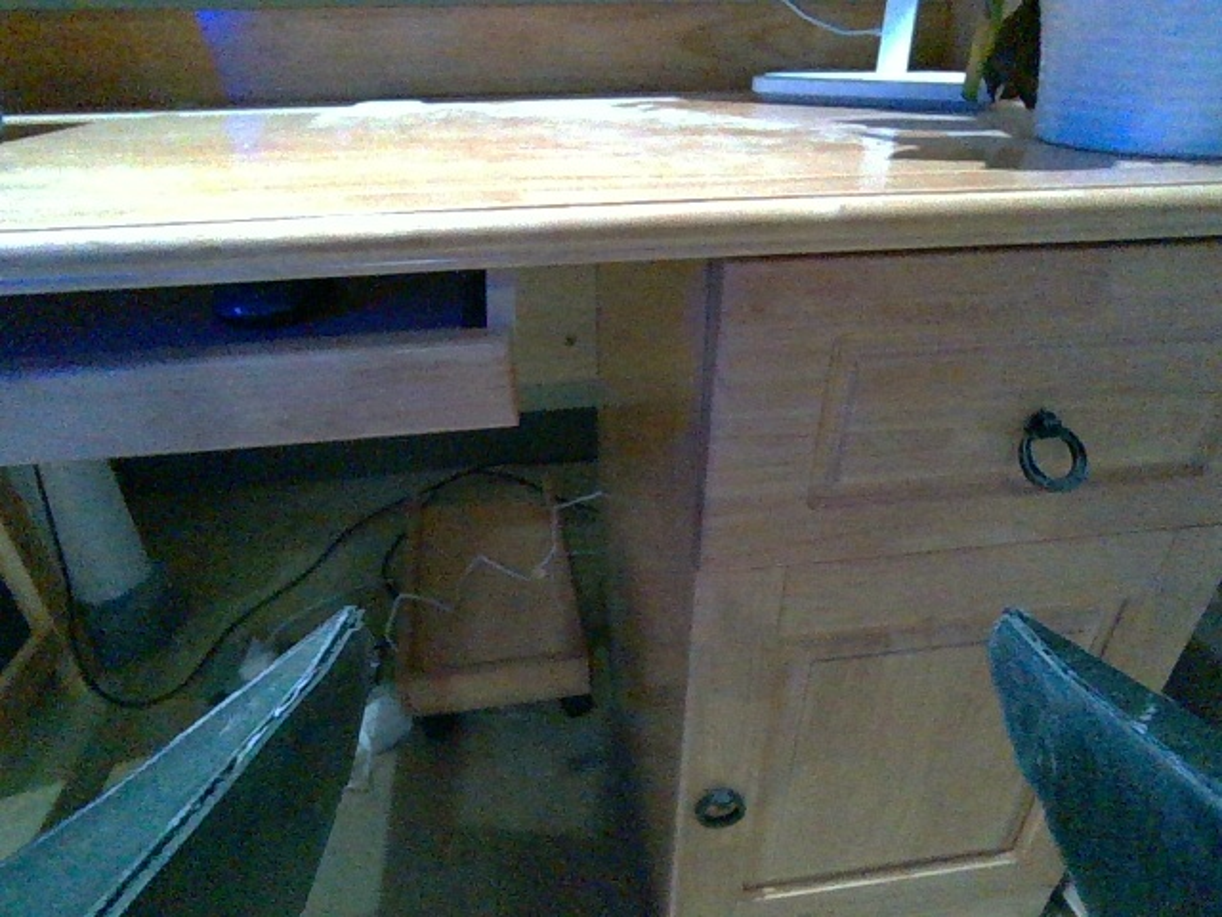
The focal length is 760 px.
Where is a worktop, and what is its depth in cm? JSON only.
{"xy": [461, 182], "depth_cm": 38.4}
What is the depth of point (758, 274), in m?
0.36
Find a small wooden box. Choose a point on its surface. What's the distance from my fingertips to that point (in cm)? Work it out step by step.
Where the fingertips would meet: pixel (671, 638), depth ≈ 10.0 cm
Small wooden box: pixel (487, 602), depth ≈ 105.6 cm
Ahead = object depth − fingertip depth = 105.6 − 10.0 = 95.6 cm
Right of the fingertips ≈ -18.0 cm
Down from the fingertips ≈ 16.5 cm
Distance = √(ahead² + right² + down²) = √(95.6² + (-18.0)² + 16.5²) = 98.7 cm
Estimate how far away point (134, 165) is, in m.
0.45
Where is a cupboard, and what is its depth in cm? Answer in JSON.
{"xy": [917, 633], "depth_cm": 52.0}
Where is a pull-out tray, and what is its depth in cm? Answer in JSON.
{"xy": [251, 392], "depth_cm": 34.7}
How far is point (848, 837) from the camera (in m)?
0.64
